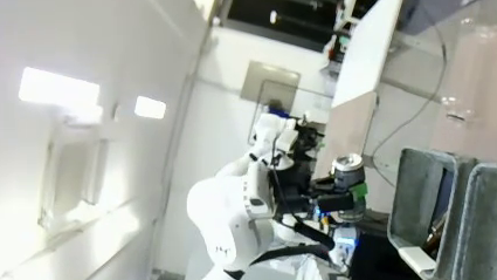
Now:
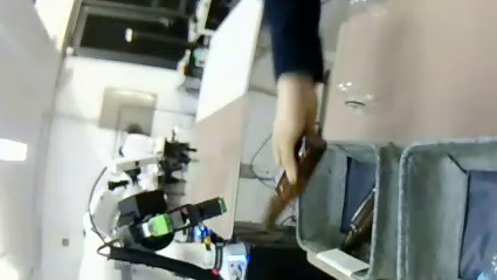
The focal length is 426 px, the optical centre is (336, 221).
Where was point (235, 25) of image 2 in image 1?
[373, 22]
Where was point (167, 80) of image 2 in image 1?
[312, 61]
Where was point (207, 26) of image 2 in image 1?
[354, 14]
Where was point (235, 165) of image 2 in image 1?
[358, 154]
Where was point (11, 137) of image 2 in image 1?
[151, 96]
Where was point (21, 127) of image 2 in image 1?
[162, 88]
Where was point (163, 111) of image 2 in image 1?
[304, 91]
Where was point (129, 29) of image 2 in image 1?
[273, 12]
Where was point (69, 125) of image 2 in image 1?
[211, 92]
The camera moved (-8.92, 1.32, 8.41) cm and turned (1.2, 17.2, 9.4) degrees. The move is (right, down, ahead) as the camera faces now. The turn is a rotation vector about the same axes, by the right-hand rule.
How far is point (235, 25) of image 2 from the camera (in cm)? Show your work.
Same point in image 1: (373, 22)
Lens distortion: too large to triangulate
Estimated depth: about 209.5 cm
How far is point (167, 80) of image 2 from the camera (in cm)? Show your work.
Same point in image 1: (312, 61)
Lens distortion: too large to triangulate
Estimated depth: about 587.2 cm
